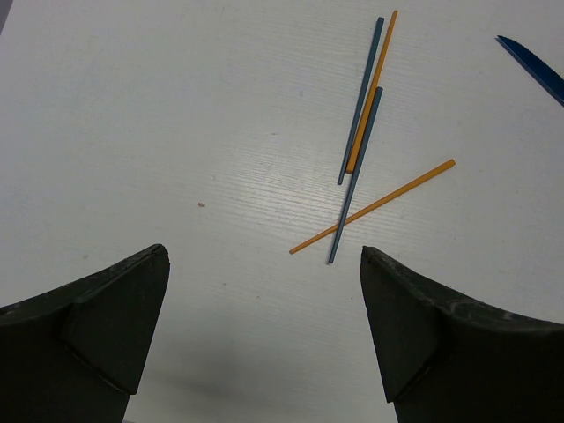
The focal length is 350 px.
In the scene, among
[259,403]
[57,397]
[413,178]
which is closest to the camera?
[57,397]

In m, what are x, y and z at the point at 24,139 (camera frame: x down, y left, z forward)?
(-0.076, 0.253, 0.344)

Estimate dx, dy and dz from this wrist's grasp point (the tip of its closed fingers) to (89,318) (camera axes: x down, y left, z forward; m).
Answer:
(0.010, 0.042, -0.063)

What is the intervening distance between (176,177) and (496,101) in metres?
0.338

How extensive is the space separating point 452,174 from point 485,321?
0.314 meters

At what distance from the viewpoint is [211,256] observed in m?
0.330

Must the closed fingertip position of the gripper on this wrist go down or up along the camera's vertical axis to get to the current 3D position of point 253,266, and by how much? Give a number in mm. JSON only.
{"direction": "down", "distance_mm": 32}

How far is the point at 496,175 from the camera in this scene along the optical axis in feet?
1.134

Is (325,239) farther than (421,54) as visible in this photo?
No

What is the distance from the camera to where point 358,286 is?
0.328 meters

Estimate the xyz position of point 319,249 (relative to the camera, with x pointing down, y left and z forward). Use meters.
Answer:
(0.033, -0.042, 0.332)

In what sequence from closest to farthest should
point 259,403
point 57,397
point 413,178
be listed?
point 57,397, point 259,403, point 413,178

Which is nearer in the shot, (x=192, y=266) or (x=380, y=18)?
(x=192, y=266)

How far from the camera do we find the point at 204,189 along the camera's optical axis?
13.34 inches

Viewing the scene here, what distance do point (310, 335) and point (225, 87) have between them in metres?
0.258

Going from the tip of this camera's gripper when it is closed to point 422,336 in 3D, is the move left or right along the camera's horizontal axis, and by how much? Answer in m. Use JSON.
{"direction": "right", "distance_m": 0.042}

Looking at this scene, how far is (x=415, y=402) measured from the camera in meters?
0.090

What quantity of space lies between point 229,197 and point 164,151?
8.1 centimetres

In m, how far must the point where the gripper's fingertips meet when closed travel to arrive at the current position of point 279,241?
0.184

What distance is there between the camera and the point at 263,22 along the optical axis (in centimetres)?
36.4

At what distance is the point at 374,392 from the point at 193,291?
19.2 cm

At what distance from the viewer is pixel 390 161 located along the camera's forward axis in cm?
34.5

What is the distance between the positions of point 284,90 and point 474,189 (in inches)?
8.51

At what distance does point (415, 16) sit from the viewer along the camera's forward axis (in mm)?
368

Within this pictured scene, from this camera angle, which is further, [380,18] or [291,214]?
[380,18]

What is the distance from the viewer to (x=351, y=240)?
1.096ft

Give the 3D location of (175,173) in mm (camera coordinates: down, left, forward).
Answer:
(-41, 98, 341)
